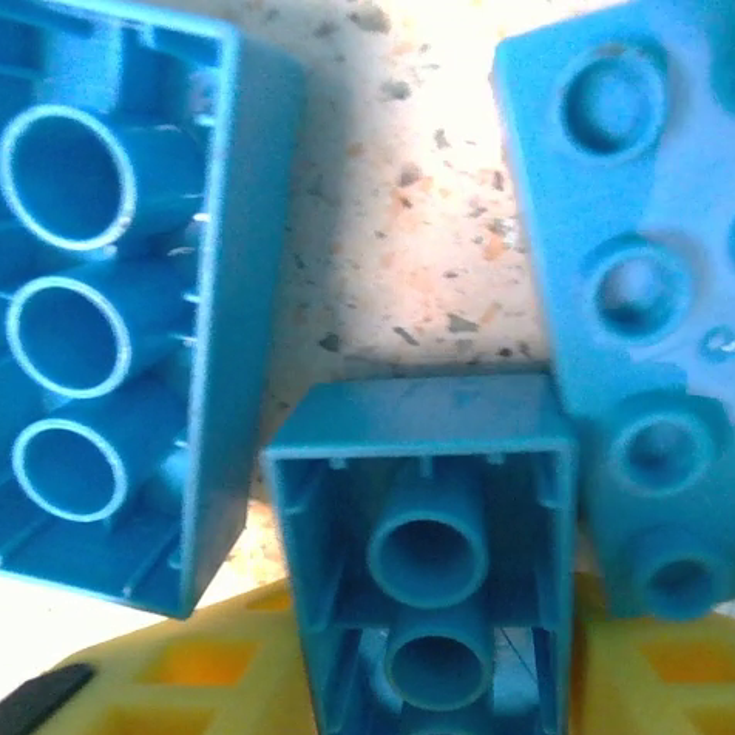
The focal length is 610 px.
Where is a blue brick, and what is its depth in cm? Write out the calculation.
Position in the image: (426, 490)
Endpoints: (287, 558), (572, 558)
Size in the image = 572 - 287 = 285 px
Actual size ~ 3.2 cm
Depth = focal length * actual size / size in the image = 610 * 3.2 / 285 = 6.8 cm
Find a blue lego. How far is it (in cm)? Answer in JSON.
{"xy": [695, 139], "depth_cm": 5.7}
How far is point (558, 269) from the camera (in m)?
0.061
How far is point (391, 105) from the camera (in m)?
0.072
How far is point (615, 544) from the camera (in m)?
0.070
